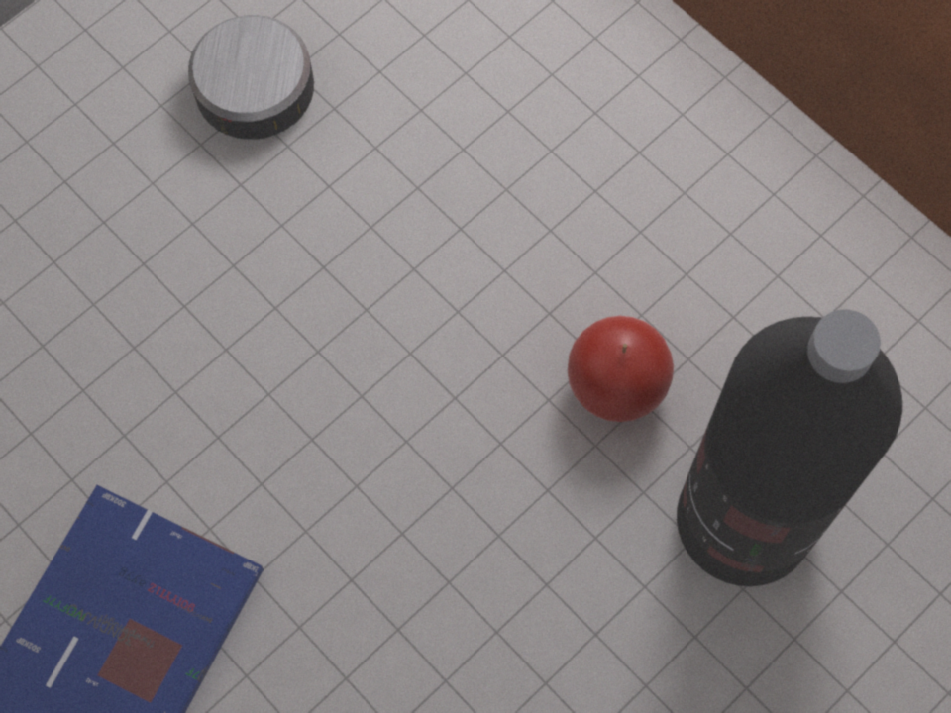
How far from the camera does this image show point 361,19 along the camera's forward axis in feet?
3.726

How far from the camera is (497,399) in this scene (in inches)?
40.53

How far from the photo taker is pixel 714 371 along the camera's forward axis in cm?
103.5

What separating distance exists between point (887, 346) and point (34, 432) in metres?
0.566

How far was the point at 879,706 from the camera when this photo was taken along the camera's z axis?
955 millimetres

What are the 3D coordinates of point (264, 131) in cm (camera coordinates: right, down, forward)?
(-14.7, -15.7, 108.7)

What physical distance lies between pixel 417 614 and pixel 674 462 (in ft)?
0.630

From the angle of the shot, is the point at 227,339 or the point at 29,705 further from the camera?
the point at 227,339

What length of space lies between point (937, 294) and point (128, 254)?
1.804ft

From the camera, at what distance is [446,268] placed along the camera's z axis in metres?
1.064

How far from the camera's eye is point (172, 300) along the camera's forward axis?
1.058 meters

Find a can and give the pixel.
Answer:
(252, 76)

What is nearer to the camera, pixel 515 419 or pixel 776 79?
pixel 515 419

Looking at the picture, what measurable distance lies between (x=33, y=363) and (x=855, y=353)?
1.888 ft

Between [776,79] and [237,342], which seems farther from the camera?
[776,79]

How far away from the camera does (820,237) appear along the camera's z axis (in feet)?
3.506

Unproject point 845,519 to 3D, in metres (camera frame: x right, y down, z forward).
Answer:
(0.236, 0.104, 0.998)

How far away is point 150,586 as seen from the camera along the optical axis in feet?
3.202
